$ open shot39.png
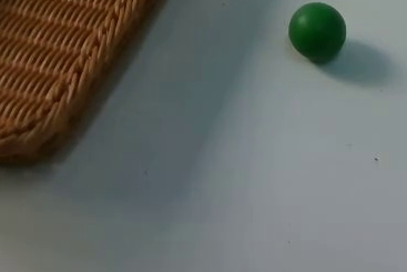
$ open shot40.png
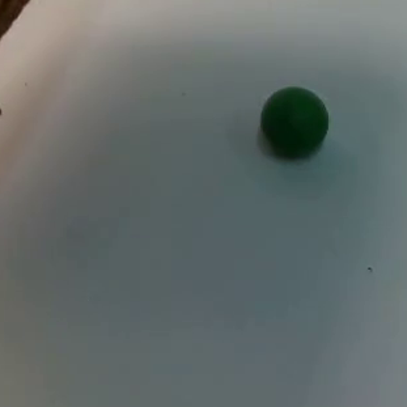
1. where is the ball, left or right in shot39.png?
Right
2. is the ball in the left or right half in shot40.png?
Right
